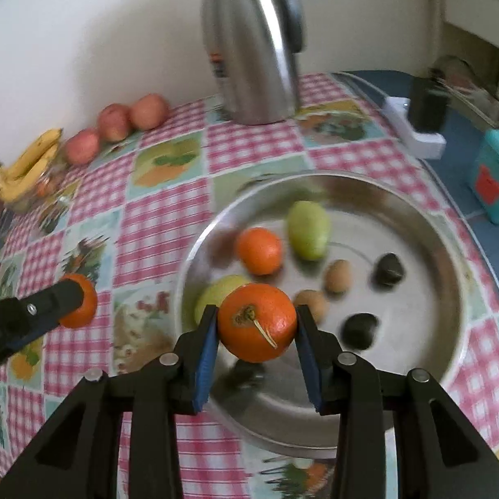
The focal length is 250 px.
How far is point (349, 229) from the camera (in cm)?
22.3
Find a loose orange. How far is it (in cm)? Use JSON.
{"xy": [260, 251], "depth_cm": 19.6}
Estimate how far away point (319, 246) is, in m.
0.194
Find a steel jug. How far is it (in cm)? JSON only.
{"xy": [256, 47], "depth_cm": 24.3}
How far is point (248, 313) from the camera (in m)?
0.100
